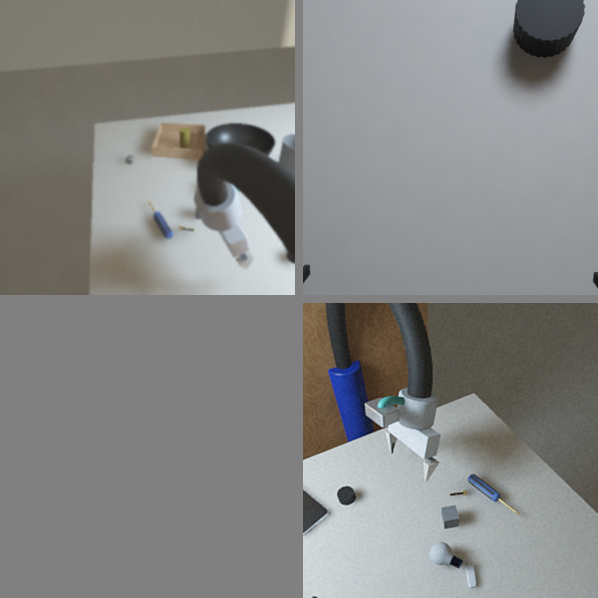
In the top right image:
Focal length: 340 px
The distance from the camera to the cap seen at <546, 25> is 162 millimeters.
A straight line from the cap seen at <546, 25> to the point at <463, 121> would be 63 millimeters long.
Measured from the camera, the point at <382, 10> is 197 millimeters away.
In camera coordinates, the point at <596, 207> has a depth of 165 millimeters.
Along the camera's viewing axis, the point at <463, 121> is 180 millimeters out.
